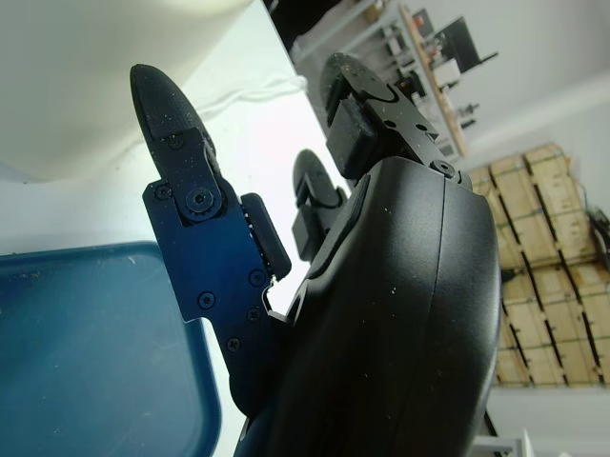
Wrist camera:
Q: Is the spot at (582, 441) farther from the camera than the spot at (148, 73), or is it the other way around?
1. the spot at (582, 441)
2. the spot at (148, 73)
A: 1. the spot at (582, 441)
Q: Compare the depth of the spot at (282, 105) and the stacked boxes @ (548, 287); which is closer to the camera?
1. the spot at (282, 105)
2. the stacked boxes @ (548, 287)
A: 1. the spot at (282, 105)
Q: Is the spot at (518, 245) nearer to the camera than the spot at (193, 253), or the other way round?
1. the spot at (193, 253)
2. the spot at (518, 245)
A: 1. the spot at (193, 253)
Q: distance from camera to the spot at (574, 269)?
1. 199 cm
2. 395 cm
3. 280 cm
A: 1. 199 cm
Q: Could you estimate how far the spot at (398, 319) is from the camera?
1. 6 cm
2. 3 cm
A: 1. 6 cm
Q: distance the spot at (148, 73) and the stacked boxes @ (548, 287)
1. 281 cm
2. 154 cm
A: 1. 281 cm
